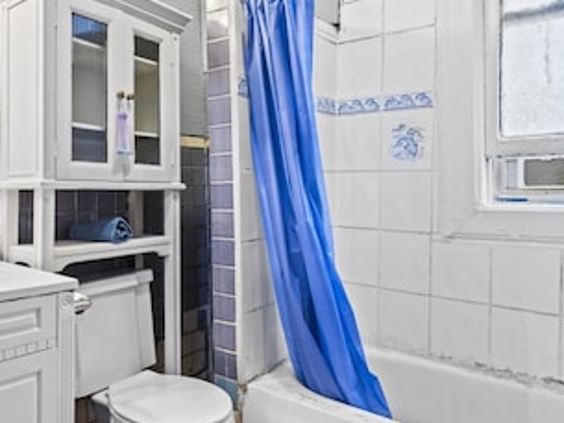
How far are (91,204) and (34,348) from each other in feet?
2.55

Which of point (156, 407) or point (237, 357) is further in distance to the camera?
point (237, 357)

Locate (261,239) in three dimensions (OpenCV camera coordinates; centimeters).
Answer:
(-10, 10, 196)

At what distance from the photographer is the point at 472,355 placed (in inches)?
84.2

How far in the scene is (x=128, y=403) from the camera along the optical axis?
152 centimetres

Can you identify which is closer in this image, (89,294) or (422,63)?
(89,294)

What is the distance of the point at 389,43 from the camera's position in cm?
220

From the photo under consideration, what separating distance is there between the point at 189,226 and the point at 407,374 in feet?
3.61

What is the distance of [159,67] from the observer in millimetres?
1776

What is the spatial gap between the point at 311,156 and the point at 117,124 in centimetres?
70

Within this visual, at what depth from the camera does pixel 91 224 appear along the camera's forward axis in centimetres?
166

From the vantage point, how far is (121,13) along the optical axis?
1.59m

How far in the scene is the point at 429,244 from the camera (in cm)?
219

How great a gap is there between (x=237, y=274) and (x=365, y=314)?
76cm

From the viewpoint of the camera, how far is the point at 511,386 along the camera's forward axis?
6.59 feet

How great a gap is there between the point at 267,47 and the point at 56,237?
1.04m

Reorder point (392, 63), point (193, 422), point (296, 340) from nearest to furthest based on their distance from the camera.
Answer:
point (193, 422) → point (296, 340) → point (392, 63)

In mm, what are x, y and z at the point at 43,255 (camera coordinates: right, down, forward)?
(-736, 137, 1416)

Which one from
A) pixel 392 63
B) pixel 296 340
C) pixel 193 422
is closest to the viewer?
pixel 193 422

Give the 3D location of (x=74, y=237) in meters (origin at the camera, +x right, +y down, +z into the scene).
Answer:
(-0.75, 0.09, 1.69)

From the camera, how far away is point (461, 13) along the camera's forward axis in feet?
6.77

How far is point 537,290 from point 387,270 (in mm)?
524

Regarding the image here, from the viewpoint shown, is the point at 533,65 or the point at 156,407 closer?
the point at 156,407
